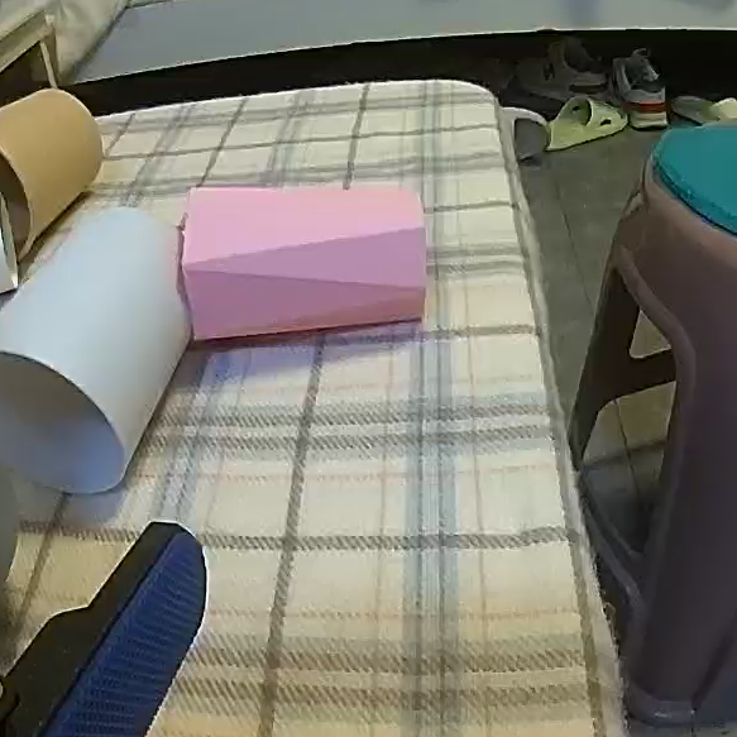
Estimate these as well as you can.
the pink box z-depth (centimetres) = 29.4
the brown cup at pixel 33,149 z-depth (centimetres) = 37.5
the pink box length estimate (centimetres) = 9.6
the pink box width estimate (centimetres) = 5.7
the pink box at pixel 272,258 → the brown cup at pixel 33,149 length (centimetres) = 19.9
